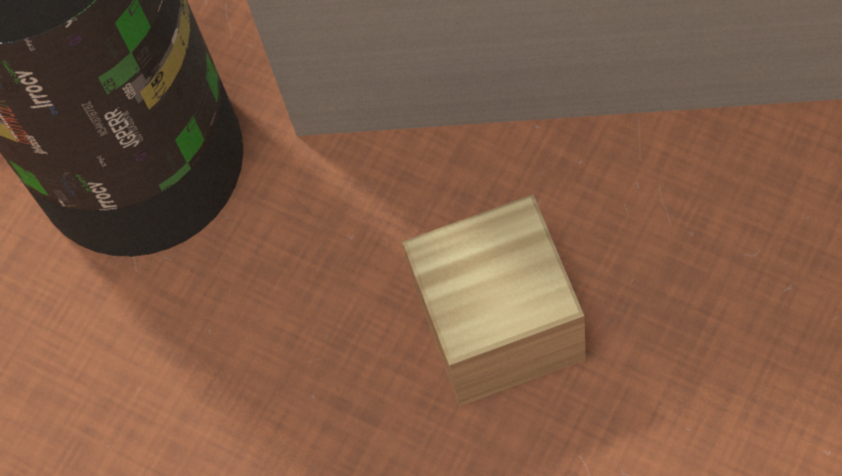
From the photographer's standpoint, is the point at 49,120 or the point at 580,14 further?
the point at 580,14

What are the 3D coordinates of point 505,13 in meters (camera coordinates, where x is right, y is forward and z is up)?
(0.026, 0.541, 0.070)

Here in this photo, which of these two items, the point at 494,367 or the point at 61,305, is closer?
the point at 494,367

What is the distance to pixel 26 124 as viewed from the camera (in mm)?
510

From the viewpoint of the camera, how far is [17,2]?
0.450 m

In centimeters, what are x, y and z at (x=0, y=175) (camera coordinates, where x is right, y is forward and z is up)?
(-15.0, 62.1, 2.3)

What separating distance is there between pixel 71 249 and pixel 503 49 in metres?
0.168

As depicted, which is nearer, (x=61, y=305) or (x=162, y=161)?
(x=162, y=161)

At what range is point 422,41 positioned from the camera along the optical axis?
1.823 feet

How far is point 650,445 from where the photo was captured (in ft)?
1.833

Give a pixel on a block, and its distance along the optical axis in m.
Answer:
[496, 299], 0.536 m

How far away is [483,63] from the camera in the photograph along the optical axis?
57.0 centimetres

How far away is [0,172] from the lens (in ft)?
2.038

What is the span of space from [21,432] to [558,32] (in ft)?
0.730

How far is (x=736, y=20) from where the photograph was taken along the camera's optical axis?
1.800ft

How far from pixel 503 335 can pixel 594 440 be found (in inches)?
2.19

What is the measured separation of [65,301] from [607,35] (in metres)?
0.207

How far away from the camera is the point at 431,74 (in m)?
0.576
